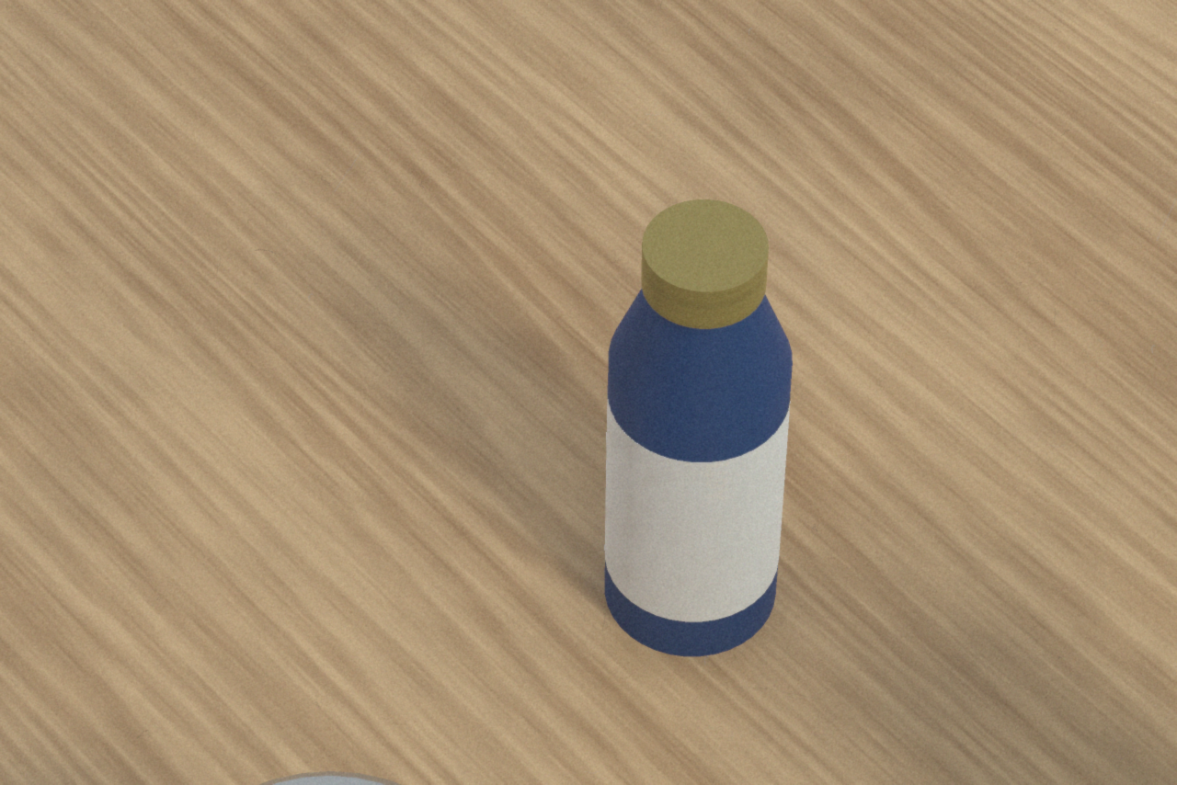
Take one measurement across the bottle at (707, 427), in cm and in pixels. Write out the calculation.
Actual span ≈ 4.4 cm
Edges: (607, 425), (787, 430)
Span in the image = √((787 − 607)² + (430 − 425)²) = 180 px
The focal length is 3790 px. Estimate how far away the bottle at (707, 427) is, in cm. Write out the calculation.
Depth = focal length × actual span ÷ span in the image = 3790 × 4.4 ÷ 180 = 92.6 cm
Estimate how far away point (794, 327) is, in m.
1.057
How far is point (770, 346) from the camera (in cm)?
91.3
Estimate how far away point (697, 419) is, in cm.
91.1
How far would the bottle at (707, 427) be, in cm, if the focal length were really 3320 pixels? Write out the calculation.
Depth = focal length × actual span ÷ span in the image = 3320 × 4.4 ÷ 180 = 81.2 cm
